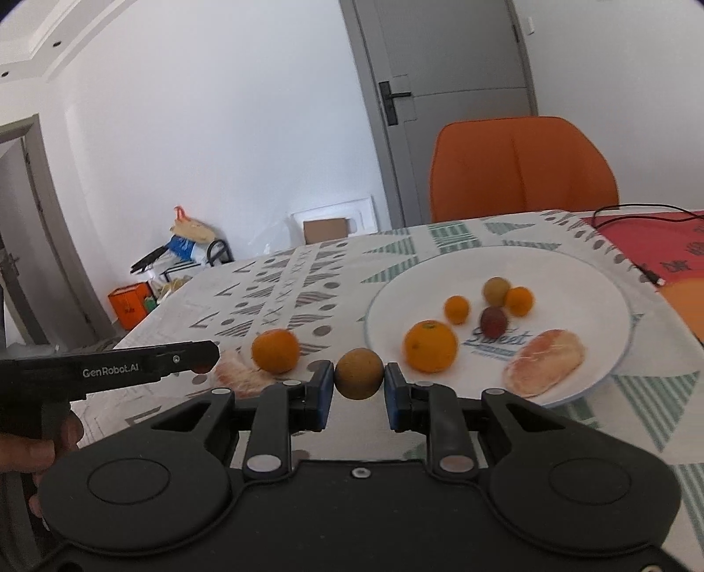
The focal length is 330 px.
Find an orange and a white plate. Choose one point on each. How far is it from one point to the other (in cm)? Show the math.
Orange: at (429, 342), depth ≈ 21.3 cm
White plate: at (575, 298), depth ≈ 23.2 cm
Difference across the image ≈ 13.7 cm
Depth difference = 23.2 − 21.3 = 1.9 cm
Straight-line distance = √(difference across the image² + depth difference²) = √(13.7² + 1.9²) = 13.8 cm
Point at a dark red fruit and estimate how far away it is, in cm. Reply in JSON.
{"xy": [492, 322], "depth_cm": 23.4}
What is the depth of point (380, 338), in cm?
23.0
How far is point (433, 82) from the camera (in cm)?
133.5
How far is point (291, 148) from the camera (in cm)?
157.8
